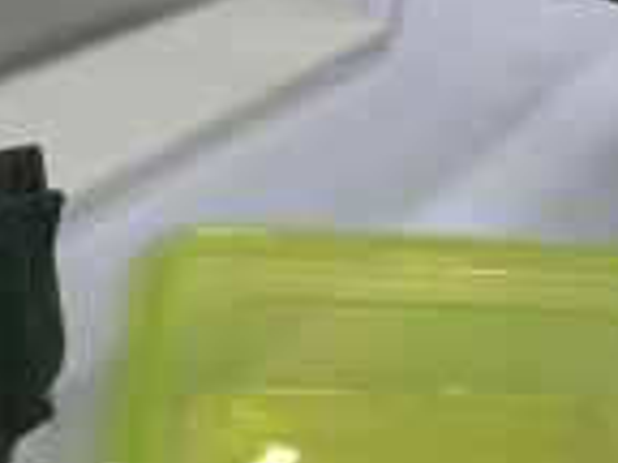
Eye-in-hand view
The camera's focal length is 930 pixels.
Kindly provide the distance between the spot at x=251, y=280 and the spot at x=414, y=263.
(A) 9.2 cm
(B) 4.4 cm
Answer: B
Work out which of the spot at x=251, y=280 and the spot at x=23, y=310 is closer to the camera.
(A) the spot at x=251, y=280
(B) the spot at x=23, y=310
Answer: B
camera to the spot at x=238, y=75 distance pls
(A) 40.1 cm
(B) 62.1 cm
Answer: A
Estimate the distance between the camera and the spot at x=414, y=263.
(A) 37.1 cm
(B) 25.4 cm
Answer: B
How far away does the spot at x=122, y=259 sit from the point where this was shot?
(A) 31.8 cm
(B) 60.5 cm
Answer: A
